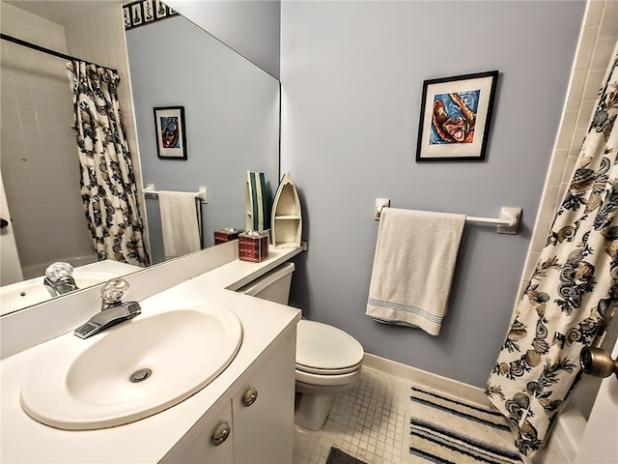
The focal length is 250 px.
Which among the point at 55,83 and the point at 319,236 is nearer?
the point at 55,83

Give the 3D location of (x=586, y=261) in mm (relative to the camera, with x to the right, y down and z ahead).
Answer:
(938, 99, 851)

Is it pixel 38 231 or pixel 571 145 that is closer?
pixel 38 231

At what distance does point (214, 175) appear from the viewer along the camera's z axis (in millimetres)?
1174

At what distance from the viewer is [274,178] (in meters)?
1.54

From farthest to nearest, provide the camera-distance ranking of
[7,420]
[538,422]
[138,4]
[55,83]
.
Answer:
[538,422]
[138,4]
[55,83]
[7,420]

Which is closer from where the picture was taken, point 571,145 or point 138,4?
point 138,4

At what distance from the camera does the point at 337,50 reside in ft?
4.32

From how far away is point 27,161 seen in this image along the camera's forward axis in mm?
588

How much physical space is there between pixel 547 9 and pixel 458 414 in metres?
1.86

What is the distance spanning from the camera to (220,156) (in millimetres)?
1205

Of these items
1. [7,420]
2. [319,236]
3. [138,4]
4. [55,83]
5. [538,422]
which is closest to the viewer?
[7,420]

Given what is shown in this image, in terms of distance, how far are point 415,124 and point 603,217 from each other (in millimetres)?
771

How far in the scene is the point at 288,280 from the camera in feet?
4.93

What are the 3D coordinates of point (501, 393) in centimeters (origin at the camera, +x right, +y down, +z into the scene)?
(93, 78, 121)

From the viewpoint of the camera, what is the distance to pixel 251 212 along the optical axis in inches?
54.7

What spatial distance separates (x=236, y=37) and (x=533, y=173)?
58.6 inches

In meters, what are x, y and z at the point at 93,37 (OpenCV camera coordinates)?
(-0.59, -0.53, 0.69)

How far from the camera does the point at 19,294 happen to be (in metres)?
0.61

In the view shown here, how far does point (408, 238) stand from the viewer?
1.29m

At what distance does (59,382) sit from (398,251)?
1277mm

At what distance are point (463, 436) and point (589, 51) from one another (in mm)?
1716

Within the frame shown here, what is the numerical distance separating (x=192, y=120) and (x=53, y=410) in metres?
0.97
